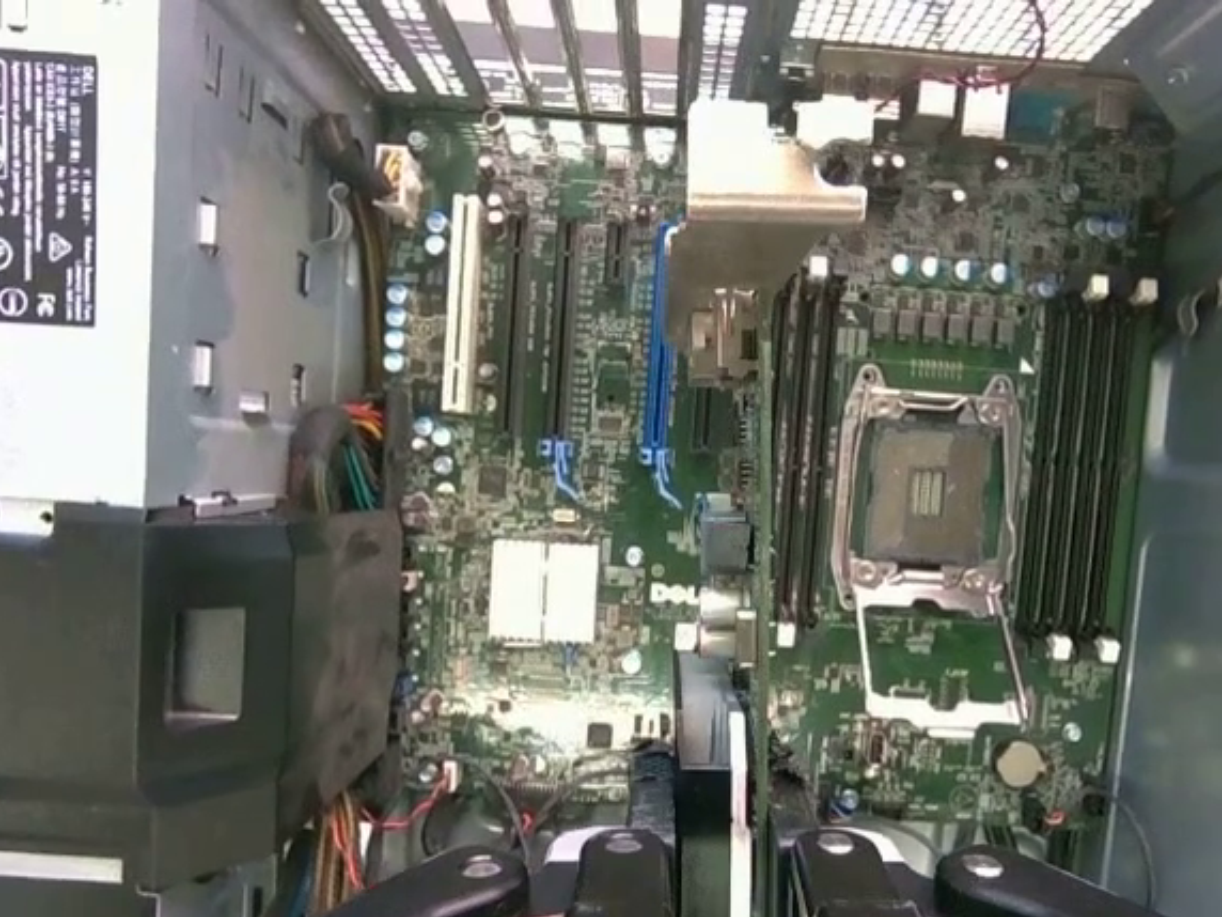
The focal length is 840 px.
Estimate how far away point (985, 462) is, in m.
0.354
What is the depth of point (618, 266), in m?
0.345
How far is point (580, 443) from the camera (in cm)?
35.2
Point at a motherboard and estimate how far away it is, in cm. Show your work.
Pixel: (945, 396)
Edge pixels: (410, 430), (1136, 466)
Apparent size = √((1136 - 410)² + (466 - 430)²) = 727 px
Actual size ≈ 30.5 cm
Depth = focal length · actual size / apparent size = 840 · 30.5 / 727 = 35.2 cm
